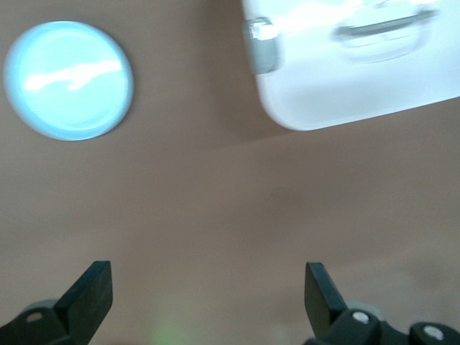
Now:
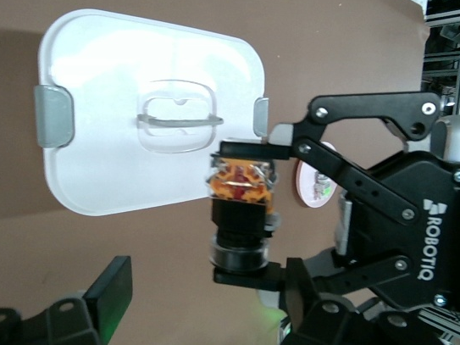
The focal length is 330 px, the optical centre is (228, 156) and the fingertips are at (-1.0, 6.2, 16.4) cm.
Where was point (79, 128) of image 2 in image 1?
[284, 51]
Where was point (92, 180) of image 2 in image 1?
[302, 98]
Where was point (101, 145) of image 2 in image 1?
[305, 64]
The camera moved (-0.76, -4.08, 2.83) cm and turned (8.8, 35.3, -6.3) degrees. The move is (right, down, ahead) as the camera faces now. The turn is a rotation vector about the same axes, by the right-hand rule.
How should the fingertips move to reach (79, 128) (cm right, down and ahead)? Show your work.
Match in image 1: (284, 51)
Lens distortion: small
With the camera's turn undone = (284, 51) rotated by (-8.8, -35.3, 6.3) degrees = (81, 95)
Shift in y = 95 − 128 = -33 px
Pixels from centre = 95 − 156 = -61 px
Depth = (focal length × move down − pixels from centre × move ahead) ÷ shift = (330 × (-4.08) − (-61) × 2.83) ÷ (-33) = (-1346.4 − (-172.63)) ÷ (-33) = -1173.77 ÷ (-33) = 35.6 cm
Right of the camera ≈ -16.3 cm
Down from the camera ≈ -3.0 cm
From the fingertips = (right, down, depth) − fingertips = (-16.3, -3.0, 35.6) − (-1.0, 6.2, 16.4) = (-15.3, -9.2, 19.2) cm
Would closing now pinch that exact spot? no
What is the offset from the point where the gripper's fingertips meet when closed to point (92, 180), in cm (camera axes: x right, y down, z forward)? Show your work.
Match in image 1: (302, 98)
Lens distortion: small
With the camera's turn undone = (302, 98) rotated by (-8.8, -35.3, 6.3) degrees = (94, 146)
Shift in y = 146 − 180 = -34 px
Pixels from centre = 146 − 156 = -10 px
Depth = (focal length × move down − pixels from centre × move ahead) ÷ shift = (330 × (-4.08) − (-10) × 2.83) ÷ (-34) = (-1346.4 − (-28.3)) ÷ (-34) = -1318.1 ÷ (-34) = 38.8 cm
Right of the camera = (x − centre x) × depth ÷ focal length = (92 − 228) × 38.8 ÷ 330 = -16.0 cm
Down from the camera = (y − centre y) × depth ÷ focal length = (180 − 156) × 38.8 ÷ 330 = 2.8 cm
From the fingertips = (right, down, depth) − fingertips = (-16.0, 2.8, 38.8) − (-1.0, 6.2, 16.4) = (-15.0, -3.4, 22.4) cm
Would closing now pinch that exact spot? no
